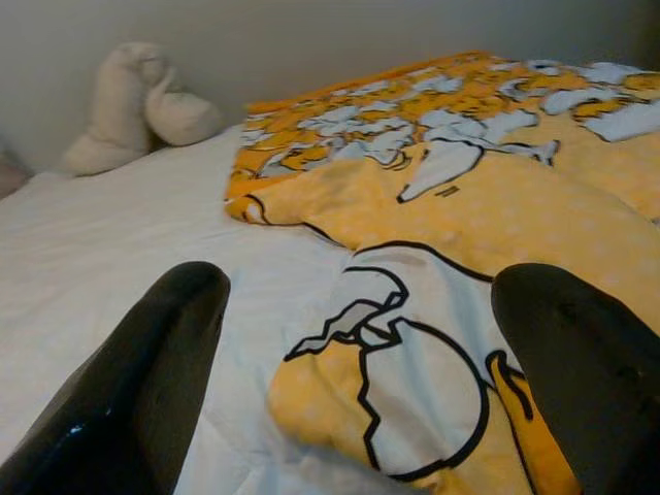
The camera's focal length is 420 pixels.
(1) How far does the surface at (210, 465) lie from the point of view of this shot, in cm? Roughly is fine. Tell me briefly.
Solution: That's 30cm.
(2) Find the real distance, not the image one, between the surface at (482, 378) and the surface at (210, 465). Measure in cm. Roughly is fine. Tell me briefly.
Solution: It's about 20cm.
(3) Please tell me the depth of the surface at (527, 230) as seen from the camera. Measure in cm. Roughly is fine. Tell me briefly.
Solution: Looks like 34cm.
(4) Check if the surface at (300, 481) is closer to camera than the surface at (532, 242).
Solution: Yes.
(5) need distance the surface at (527, 230) to the surface at (319, 428)
Measure in cm. Roughly is fine. Tell me briefly.
Solution: Approximately 22cm.
